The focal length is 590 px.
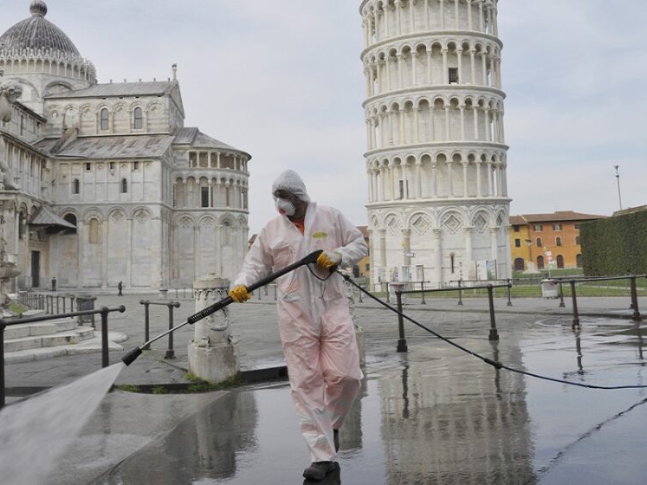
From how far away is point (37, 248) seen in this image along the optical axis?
178ft

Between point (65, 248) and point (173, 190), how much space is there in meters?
13.5

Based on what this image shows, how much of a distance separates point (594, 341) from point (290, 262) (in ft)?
26.7

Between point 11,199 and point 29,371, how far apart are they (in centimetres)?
349

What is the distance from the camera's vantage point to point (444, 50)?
49431mm

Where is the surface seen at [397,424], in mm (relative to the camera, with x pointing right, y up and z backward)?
(656, -1608, -5223)

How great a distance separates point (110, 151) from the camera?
6051 centimetres

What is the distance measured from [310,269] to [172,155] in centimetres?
6408

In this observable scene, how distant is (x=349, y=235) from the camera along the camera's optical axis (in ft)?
15.1

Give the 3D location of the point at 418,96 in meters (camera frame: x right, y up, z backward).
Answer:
(7.96, 12.21, -49.60)

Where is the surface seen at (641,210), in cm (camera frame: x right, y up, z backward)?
(2120, 211, -3990)

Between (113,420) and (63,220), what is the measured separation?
53.5 meters

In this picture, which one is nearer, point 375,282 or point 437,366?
point 437,366

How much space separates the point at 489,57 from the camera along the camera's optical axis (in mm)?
51845

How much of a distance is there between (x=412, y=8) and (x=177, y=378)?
48446mm

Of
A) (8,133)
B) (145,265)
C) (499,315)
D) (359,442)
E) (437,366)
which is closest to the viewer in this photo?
(359,442)

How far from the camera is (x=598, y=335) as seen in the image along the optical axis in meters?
11.6

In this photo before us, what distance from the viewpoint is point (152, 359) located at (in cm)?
954

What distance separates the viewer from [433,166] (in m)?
49.6

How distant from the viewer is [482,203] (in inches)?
1971

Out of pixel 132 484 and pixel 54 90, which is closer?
pixel 132 484

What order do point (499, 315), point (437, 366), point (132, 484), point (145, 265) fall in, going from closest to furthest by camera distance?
point (132, 484), point (437, 366), point (499, 315), point (145, 265)
